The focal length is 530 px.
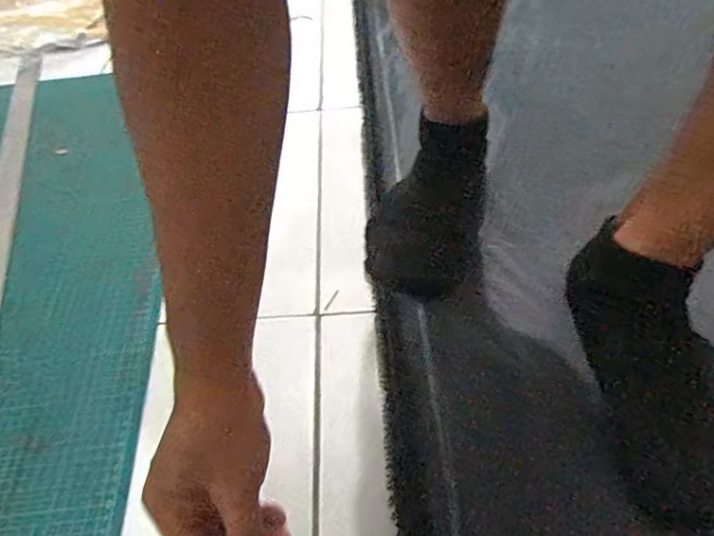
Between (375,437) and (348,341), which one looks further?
(348,341)

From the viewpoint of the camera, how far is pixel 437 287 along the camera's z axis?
546 millimetres

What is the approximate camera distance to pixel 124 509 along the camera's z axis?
0.390 m

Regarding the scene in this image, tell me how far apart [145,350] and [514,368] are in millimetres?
344

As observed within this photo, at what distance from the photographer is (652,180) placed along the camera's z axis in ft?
1.379

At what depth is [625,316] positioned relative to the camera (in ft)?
1.495

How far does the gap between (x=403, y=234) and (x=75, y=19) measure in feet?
2.906

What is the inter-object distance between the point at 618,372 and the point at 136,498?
39.6cm

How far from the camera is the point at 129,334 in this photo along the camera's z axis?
517 mm

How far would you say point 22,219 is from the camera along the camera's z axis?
0.656m

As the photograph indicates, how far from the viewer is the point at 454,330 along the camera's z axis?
0.508 meters

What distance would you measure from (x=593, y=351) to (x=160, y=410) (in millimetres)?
375

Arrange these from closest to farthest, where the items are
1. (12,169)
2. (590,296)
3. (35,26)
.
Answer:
1. (590,296)
2. (12,169)
3. (35,26)

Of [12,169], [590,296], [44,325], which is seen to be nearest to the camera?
[590,296]

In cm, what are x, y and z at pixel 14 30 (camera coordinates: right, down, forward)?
(-63.0, -43.5, 97.0)

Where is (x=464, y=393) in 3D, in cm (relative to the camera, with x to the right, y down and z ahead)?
(9.3, 11.0, 46.5)

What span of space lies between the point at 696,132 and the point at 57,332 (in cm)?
57.3

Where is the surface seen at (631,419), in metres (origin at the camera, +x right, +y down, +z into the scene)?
(0.207, 0.115, 0.411)

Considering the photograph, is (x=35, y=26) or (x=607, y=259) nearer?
(x=607, y=259)

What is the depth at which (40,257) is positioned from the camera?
0.600 metres

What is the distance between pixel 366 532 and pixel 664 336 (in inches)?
10.84

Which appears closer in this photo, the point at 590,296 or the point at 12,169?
the point at 590,296

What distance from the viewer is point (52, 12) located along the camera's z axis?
3.415ft
